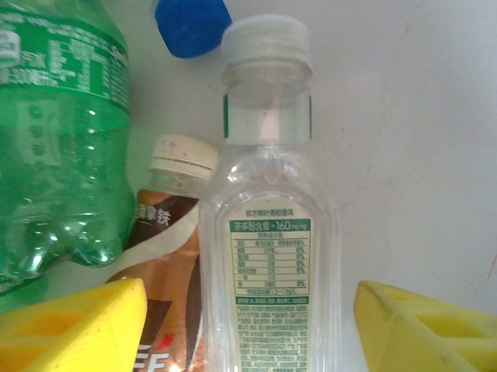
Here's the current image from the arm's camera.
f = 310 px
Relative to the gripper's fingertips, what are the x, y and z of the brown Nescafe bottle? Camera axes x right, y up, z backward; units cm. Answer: (-3.9, 0.5, -3.8)
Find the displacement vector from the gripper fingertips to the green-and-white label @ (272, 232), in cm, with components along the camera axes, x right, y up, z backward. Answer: (0.8, 1.7, -1.5)
